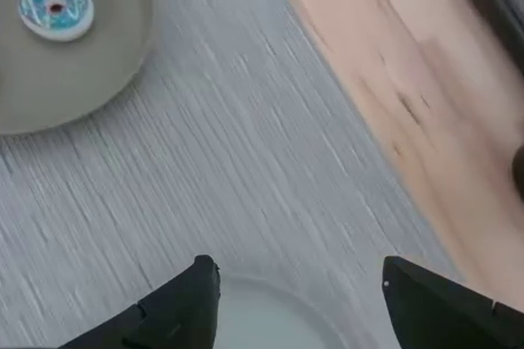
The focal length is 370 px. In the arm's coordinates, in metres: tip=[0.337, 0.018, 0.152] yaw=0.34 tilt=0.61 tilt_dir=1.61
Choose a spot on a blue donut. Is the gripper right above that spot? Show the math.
Blue donut: pixel (57, 18)
Where the gripper would land: (234, 280)
Offset right in the image: about -0.137 m
Offset up in the image: about 0.184 m
Image right, in the arm's axes = (cos(yaw), sin(yaw)) = (cos(0.34), sin(0.34)) = (0.943, 0.333)
Image up, in the arm's axes = (-sin(yaw), cos(yaw)) = (-0.333, 0.943)
Move = offset right * image right + offset up * image up = -0.137 * (0.943, 0.333) + 0.184 * (-0.333, 0.943) = (-0.190, 0.128) m
New position = tip + move = (0.337, 0.018) + (-0.190, 0.128) = (0.147, 0.146) m
Length of the move = sqrt((-0.190)^2 + 0.128^2) = 0.229 m
Lined up (within 0.02 m)? 0.229 >= 0.02, so no
